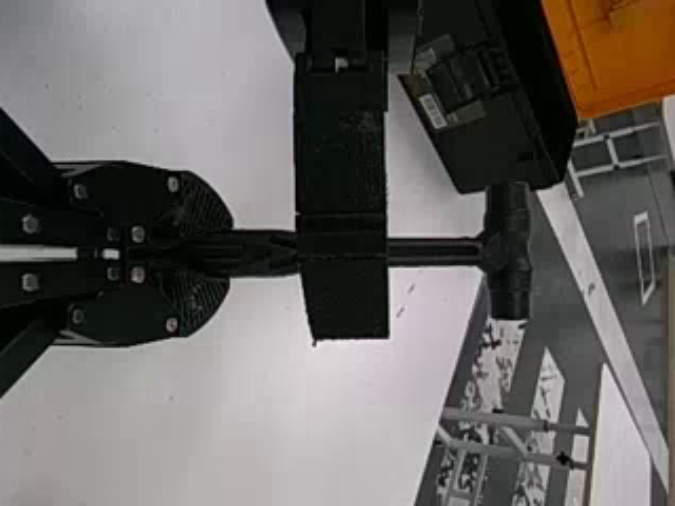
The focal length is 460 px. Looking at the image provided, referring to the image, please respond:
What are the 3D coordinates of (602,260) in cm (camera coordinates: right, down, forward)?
(243.5, 6.8, 403.0)

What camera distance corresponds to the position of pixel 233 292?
381mm

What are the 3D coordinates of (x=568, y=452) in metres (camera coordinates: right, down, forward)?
(1.541, 1.334, 2.939)

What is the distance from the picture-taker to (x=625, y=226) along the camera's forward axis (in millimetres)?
4961

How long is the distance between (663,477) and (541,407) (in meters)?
3.870

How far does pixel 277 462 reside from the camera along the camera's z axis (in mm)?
390

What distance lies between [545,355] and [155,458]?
9.516ft

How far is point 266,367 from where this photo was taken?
1.297 ft

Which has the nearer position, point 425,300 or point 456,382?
point 425,300

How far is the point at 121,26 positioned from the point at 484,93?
384 millimetres

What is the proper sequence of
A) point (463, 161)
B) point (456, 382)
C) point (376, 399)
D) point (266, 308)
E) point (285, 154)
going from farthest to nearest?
point (456, 382), point (463, 161), point (376, 399), point (285, 154), point (266, 308)

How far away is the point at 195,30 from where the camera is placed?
38.1 centimetres

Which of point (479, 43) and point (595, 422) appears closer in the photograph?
point (479, 43)

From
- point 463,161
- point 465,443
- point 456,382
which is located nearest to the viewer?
point 463,161

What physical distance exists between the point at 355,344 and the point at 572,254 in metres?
3.458

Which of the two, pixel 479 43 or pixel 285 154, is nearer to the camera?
pixel 285 154

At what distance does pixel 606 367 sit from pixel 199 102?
121.7 centimetres

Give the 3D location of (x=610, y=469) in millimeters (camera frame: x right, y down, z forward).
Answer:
(679, 539, 1085)

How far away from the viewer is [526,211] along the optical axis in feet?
0.724

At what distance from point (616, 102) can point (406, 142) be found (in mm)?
338

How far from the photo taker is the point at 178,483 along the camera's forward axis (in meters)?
0.330

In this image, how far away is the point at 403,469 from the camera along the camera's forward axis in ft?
1.659

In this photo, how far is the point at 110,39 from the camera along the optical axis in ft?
1.087
